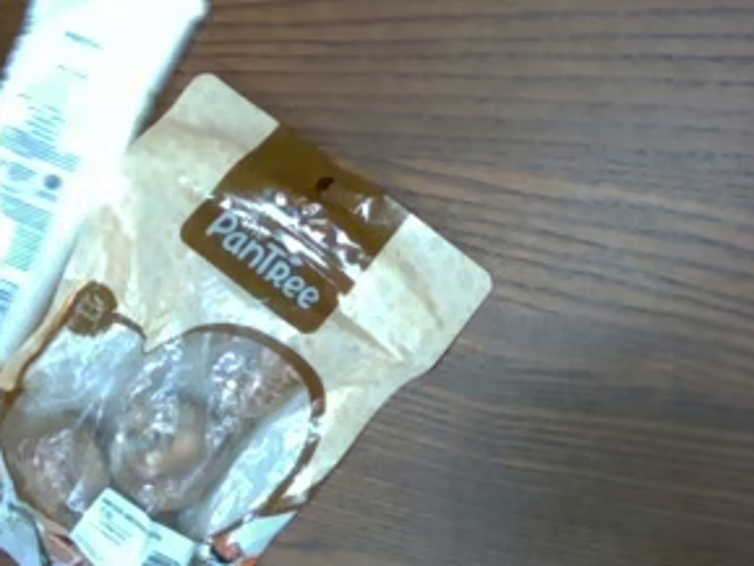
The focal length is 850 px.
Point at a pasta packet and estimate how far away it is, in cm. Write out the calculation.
Location: (267, 296)
Edge pixels: (64, 274), (321, 478)
Size in the image = sqrt((321 - 64)**2 + (478 - 274)**2) = 328 px
Actual size ~ 14.4 cm
Depth = focal length * actual size / size in the image = 850 * 14.4 / 328 = 37.3 cm
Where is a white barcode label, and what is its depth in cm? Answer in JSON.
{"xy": [139, 554], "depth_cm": 36.4}
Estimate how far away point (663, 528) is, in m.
0.319
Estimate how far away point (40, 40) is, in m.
0.377
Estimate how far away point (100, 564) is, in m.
0.369
